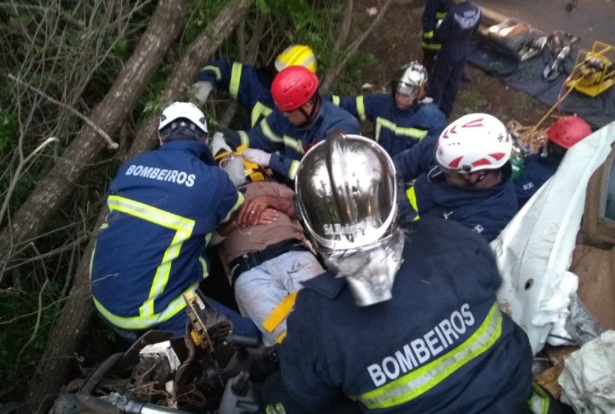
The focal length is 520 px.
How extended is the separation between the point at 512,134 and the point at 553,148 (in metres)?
1.50

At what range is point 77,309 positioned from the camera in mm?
3189

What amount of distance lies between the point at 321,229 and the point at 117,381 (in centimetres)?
144

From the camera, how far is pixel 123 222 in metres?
2.80

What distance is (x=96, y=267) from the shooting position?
2855 millimetres

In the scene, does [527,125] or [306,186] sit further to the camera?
[527,125]

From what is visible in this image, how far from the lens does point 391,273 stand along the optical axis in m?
1.66

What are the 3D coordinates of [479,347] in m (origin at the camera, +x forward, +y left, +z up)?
(1.73, -0.57, -0.46)

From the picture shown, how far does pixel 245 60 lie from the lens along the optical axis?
4.55 m

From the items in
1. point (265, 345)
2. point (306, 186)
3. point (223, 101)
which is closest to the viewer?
point (306, 186)

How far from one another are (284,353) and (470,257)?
75 cm

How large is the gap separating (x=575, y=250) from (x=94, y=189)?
10.2ft

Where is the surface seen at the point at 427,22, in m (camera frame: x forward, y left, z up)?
(5.61, -1.30, 1.99)

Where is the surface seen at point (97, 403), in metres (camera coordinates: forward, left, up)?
(2.10, 0.85, -0.79)

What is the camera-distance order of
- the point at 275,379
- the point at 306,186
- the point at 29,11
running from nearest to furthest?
the point at 306,186 < the point at 275,379 < the point at 29,11

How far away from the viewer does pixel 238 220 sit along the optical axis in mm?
3215

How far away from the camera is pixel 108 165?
372cm

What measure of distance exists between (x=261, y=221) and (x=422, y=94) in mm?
1781

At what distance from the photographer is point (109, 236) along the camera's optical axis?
111 inches

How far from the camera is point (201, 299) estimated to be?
2639 mm

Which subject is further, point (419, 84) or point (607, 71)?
point (607, 71)

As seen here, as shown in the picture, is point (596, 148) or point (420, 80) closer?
point (596, 148)

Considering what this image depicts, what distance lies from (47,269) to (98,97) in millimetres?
1319
